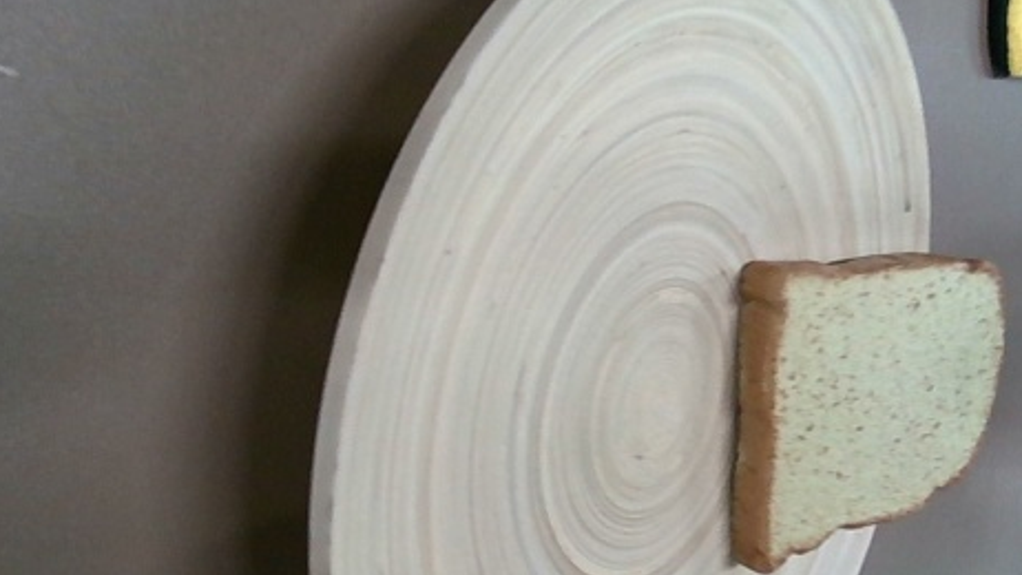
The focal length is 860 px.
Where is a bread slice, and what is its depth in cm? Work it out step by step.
Position in the image: (870, 357)
Edges: (864, 524), (874, 257)
Span in pixels = sqrt((874 - 864)^2 + (524 - 257)^2) = 267 px
True span: about 10.8 cm
Depth = focal length * true span / span in pixels = 860 * 10.8 / 267 = 34.8 cm
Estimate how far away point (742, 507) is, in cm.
32.4
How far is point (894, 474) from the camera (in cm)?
35.0
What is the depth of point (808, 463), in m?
0.320
